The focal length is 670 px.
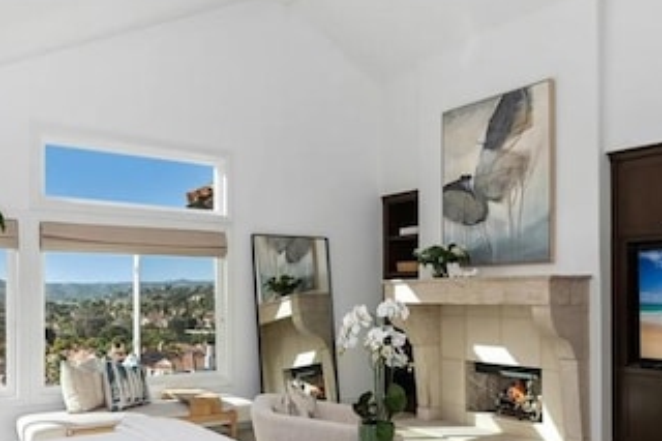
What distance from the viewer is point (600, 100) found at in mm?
5188

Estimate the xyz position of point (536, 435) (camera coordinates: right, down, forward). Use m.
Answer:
(1.63, 1.73, 5.30)

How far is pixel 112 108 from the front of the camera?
522 centimetres

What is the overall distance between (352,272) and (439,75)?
1.99 metres

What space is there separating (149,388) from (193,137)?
2.11 meters

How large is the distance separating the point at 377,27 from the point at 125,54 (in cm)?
234

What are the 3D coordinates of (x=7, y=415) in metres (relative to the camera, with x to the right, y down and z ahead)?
(-2.30, 1.38, 4.44)

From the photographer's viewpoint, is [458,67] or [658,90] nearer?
[658,90]

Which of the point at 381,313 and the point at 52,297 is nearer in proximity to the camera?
the point at 381,313

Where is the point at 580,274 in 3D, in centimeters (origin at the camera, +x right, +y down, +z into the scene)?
(182, 42, 507)

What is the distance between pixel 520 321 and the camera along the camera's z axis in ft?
18.4

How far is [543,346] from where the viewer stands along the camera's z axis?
17.7 feet

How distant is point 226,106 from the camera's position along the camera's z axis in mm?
5903

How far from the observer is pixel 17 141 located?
186 inches

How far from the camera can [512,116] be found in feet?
18.5

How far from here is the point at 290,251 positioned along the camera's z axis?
20.0ft

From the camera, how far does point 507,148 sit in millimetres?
5662

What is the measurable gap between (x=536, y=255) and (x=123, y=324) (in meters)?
3.32

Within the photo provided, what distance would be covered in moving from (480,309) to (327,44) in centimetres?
295

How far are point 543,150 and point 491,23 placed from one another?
4.00 ft

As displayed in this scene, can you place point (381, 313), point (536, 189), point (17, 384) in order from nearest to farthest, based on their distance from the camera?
point (381, 313), point (17, 384), point (536, 189)

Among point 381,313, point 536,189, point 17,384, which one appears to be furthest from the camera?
point 536,189

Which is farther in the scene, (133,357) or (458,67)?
(458,67)
